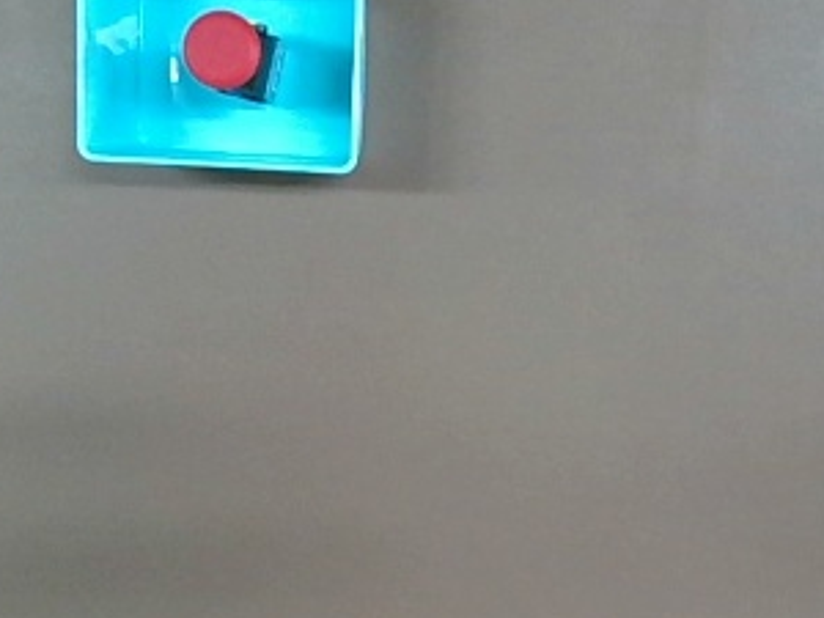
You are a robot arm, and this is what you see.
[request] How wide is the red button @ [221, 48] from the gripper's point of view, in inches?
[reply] 1.5 in, roughly.
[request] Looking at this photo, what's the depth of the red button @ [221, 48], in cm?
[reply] Maybe 52.3 cm.
